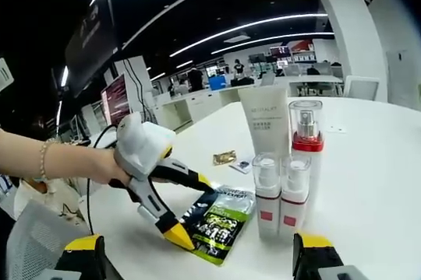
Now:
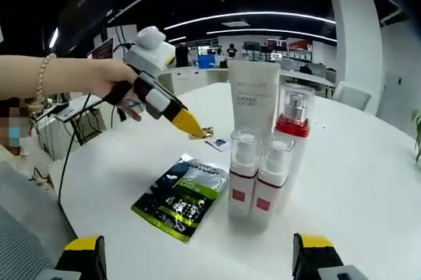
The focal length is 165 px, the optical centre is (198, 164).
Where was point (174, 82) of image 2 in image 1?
[190, 107]
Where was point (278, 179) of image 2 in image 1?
[300, 196]
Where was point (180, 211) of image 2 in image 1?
[213, 237]
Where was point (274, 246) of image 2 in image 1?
hidden
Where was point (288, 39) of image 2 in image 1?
[289, 43]
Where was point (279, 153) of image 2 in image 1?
[298, 173]
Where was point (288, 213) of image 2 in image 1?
[315, 224]
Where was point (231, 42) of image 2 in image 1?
[237, 58]
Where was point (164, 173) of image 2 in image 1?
[195, 202]
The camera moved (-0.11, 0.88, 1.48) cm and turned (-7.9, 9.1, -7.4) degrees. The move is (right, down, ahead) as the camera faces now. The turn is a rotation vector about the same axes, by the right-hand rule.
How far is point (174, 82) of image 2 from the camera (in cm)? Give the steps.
Match in image 1: (190, 107)
Lens distortion: too large to triangulate
Estimated depth ≈ 281.6 cm
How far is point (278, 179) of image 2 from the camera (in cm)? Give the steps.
Match in image 1: (300, 196)
Lens distortion: too large to triangulate
Estimated depth ≈ 14.0 cm
